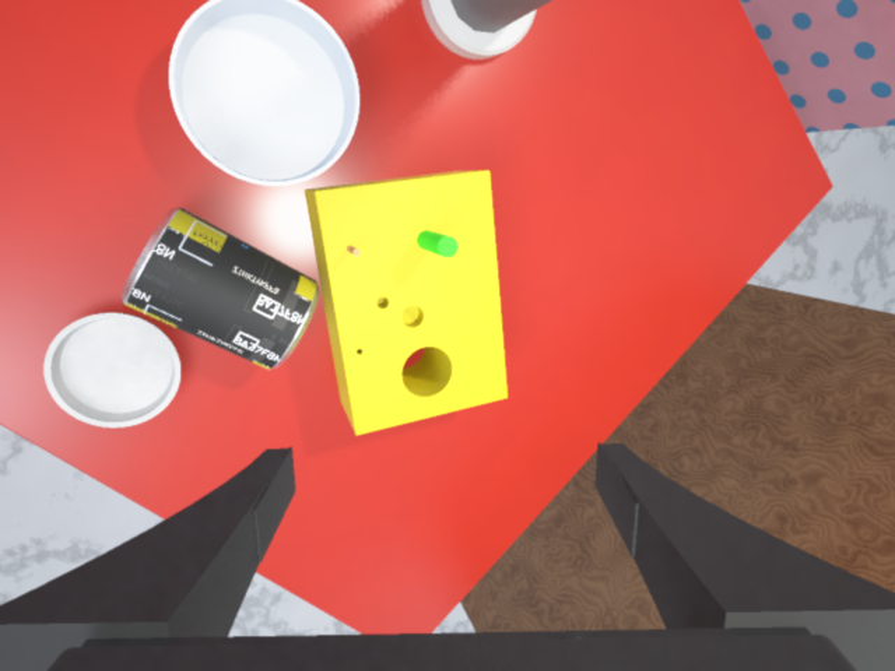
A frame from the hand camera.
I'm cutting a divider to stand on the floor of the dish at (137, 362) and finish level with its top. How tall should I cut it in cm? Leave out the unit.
1.2

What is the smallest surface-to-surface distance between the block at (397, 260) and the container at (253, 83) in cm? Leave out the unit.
0.7

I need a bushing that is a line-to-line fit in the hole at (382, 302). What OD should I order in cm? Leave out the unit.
0.9

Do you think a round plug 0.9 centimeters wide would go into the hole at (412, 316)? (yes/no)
Yes

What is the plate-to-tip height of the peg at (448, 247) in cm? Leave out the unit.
4.7

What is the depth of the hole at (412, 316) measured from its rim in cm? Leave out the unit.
1.4

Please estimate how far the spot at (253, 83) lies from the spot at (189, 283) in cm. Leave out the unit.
15.3

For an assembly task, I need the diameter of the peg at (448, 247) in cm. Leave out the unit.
1.4

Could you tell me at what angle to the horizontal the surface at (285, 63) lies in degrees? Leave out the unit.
0

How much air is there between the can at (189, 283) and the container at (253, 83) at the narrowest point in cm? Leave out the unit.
3.6

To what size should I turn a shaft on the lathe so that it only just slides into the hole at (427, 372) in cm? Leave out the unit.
4.0

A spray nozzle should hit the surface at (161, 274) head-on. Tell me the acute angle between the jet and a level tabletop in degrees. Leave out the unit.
87

